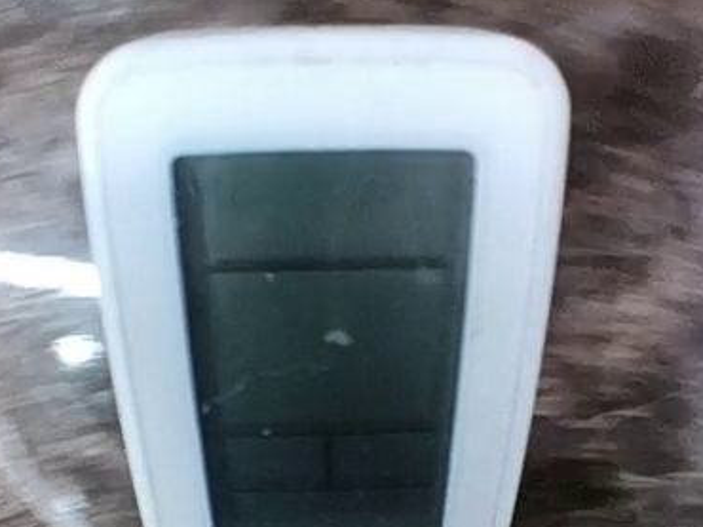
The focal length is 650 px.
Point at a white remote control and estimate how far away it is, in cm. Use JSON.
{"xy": [325, 204], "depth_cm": 5.0}
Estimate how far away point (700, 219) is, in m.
0.07
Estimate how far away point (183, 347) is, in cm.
5.5
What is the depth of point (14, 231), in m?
0.08
